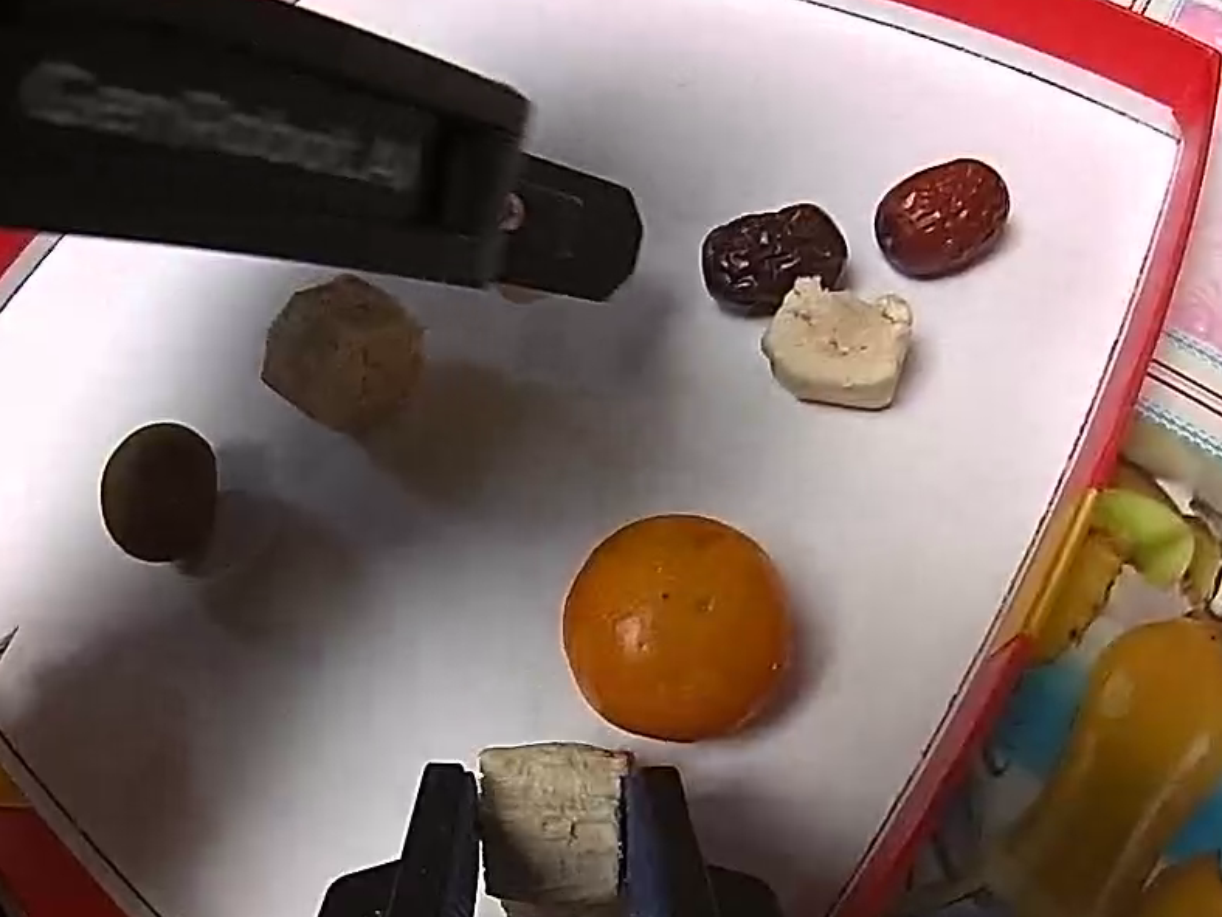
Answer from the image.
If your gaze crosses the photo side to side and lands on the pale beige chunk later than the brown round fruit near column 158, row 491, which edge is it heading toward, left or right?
right

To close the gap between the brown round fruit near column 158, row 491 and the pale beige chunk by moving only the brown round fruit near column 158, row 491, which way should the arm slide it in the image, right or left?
right

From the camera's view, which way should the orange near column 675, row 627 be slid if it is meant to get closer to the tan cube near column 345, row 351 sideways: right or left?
left

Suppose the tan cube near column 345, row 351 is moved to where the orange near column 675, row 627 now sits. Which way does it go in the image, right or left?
right

